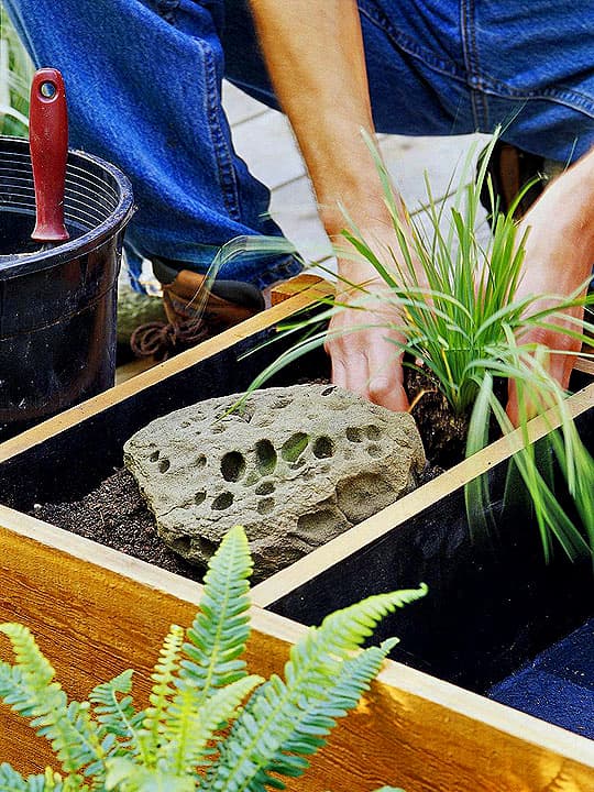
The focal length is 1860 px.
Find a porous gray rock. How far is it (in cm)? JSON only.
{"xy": [272, 471], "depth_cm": 157.8}
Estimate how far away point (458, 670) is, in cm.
156.4
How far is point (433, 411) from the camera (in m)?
1.676
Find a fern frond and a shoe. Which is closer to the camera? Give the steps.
Fern frond: pixel (221, 618), depth ≈ 131.0 cm
Shoe: pixel (193, 310), depth ≈ 216.8 cm
Depths: 131.0 < 216.8
Closer to the camera: fern frond
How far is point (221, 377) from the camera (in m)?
1.818
